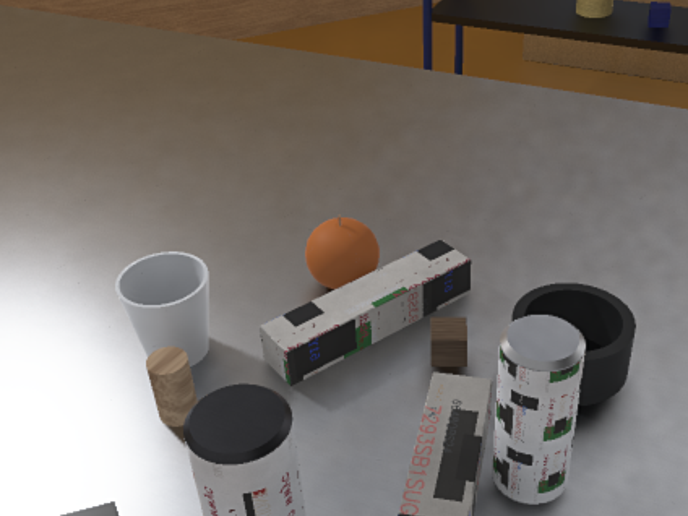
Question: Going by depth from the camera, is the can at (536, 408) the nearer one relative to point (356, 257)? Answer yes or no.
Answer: Yes.

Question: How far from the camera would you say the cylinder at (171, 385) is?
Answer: 27.0 in.

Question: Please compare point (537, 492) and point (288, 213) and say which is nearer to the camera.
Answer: Point (537, 492).

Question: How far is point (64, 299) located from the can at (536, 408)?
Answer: 18.9 in.

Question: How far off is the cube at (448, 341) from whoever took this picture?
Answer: 28.8 in.

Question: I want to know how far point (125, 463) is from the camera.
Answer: 26.9 in.

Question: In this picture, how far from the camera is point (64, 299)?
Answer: 33.7 in.

